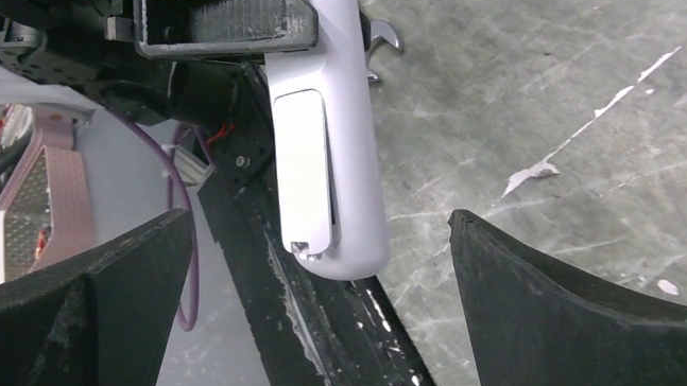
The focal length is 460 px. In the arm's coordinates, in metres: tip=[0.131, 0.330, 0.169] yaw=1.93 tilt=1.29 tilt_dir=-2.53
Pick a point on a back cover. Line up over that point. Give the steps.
Back cover: at (303, 168)
Going straight down, the gripper lands at: (367, 228)
Offset right in the image: about -0.016 m
Offset up in the image: about 0.022 m
Image right, in the arm's axes = (cos(yaw), sin(yaw)) = (cos(1.93), sin(1.93)) = (-0.352, 0.936)
Image up, in the arm's axes = (-sin(yaw), cos(yaw)) = (-0.936, -0.352)
Move = offset right * image right + offset up * image up = -0.016 * (-0.352, 0.936) + 0.022 * (-0.936, -0.352) = (-0.015, -0.023) m
Goal = tip + move = (0.131, 0.330) + (-0.015, -0.023) = (0.116, 0.307) m
Distance to move = sqrt((-0.015)^2 + (-0.023)^2) = 0.027 m
Lined up already (within 0.02 m)? 0.027 >= 0.02, so no
